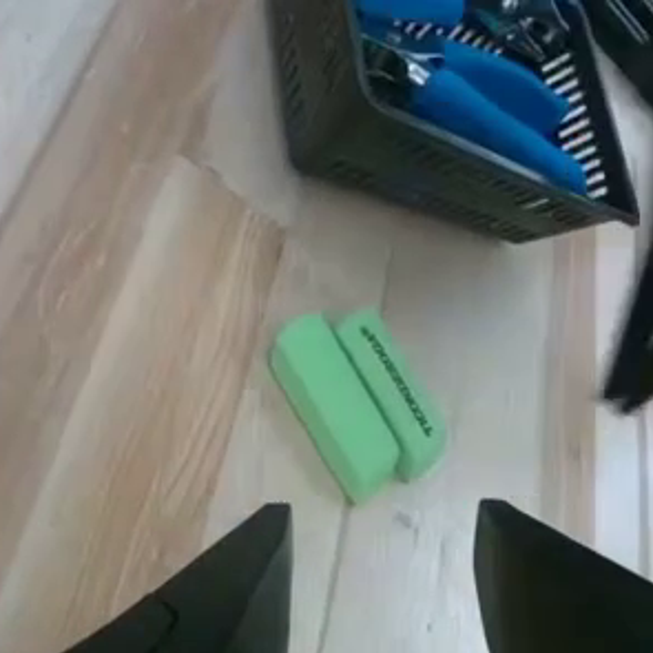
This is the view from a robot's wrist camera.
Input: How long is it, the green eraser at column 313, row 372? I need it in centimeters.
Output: 5.8
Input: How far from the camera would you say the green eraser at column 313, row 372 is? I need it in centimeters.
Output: 22.1
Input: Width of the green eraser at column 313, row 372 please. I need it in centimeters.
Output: 2.3
